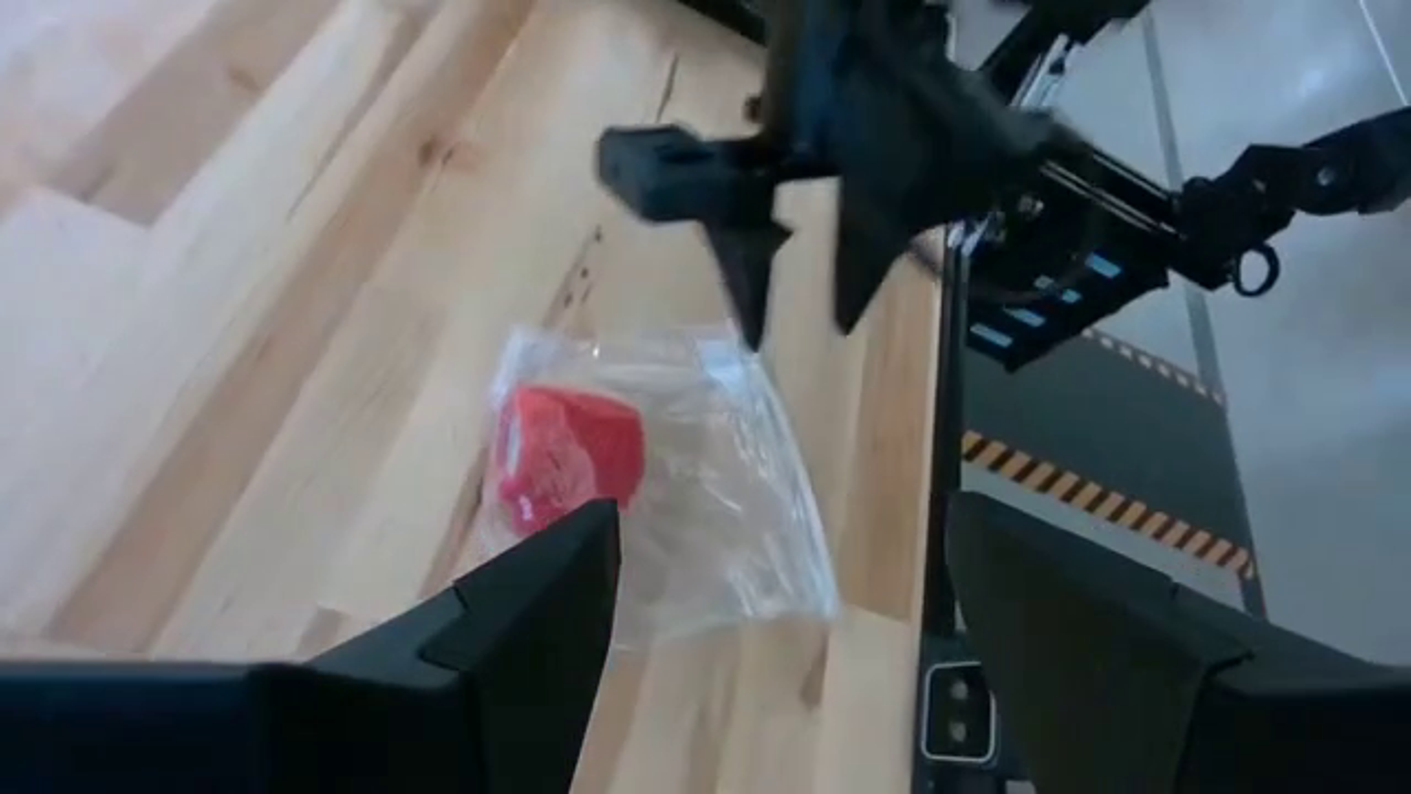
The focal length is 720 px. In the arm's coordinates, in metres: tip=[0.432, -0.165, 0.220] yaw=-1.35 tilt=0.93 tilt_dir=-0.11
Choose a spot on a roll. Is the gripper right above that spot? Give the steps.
Roll: pixel (569, 455)
Where the gripper would land: (520, 698)
Offset right in the picture ~ 0.004 m
Offset up in the picture ~ 0.097 m
Picture right, in the arm's axes = (cos(yaw), sin(yaw)) = (cos(-1.35), sin(-1.35)) = (0.219, -0.976)
Picture up, in the arm's axes = (-sin(yaw), cos(yaw)) = (0.976, 0.219)
Move = offset right * picture right + offset up * picture up = 0.004 * (0.219, -0.976) + 0.097 * (0.976, 0.219) = (0.096, 0.017) m
Target = tip + move = (0.432, -0.165) + (0.096, 0.017) = (0.528, -0.148) m
Length of the move = sqrt(0.096**2 + 0.017**2) = 0.097 m
Lined up (within 0.02 m)? 0.097 >= 0.02, so no
